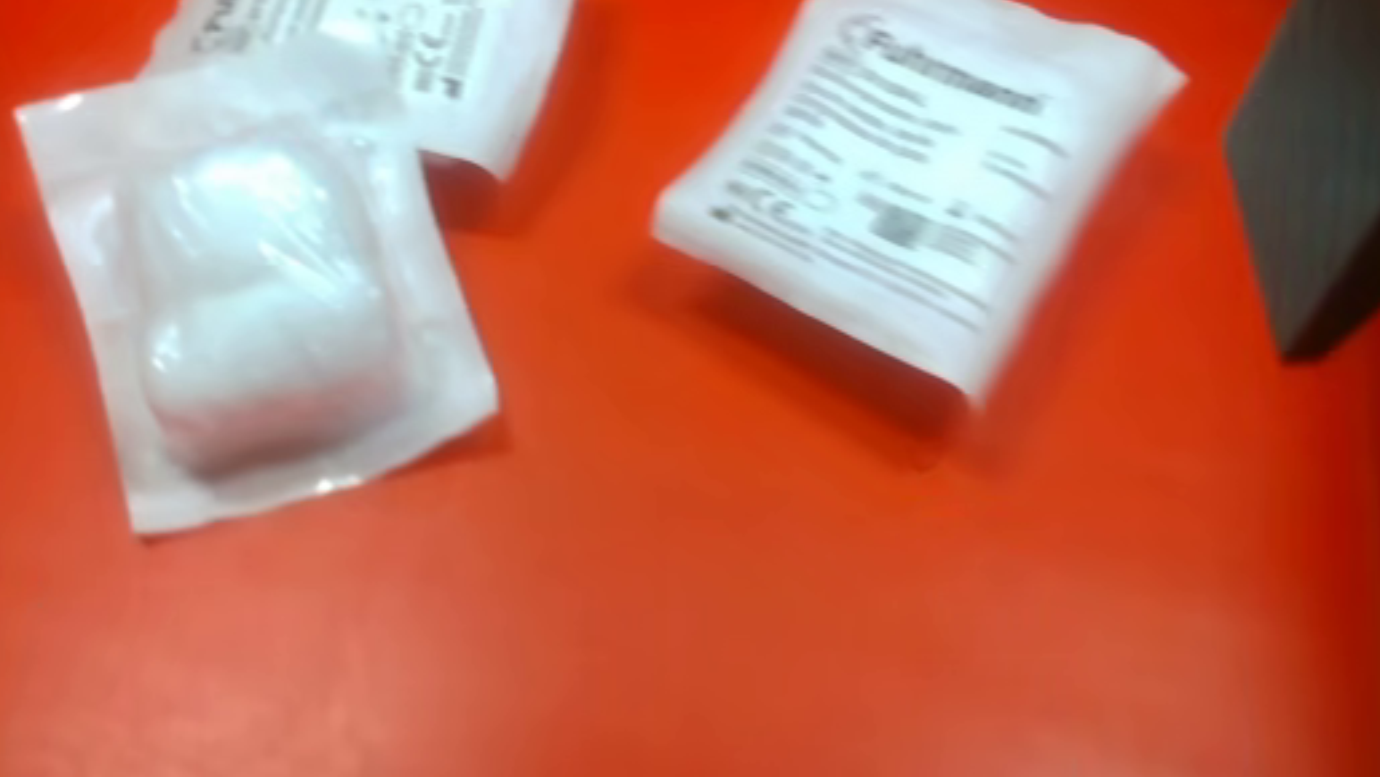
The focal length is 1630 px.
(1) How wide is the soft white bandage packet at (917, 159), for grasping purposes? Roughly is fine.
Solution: 7 cm
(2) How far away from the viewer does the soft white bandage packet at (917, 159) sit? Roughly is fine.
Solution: 31 cm
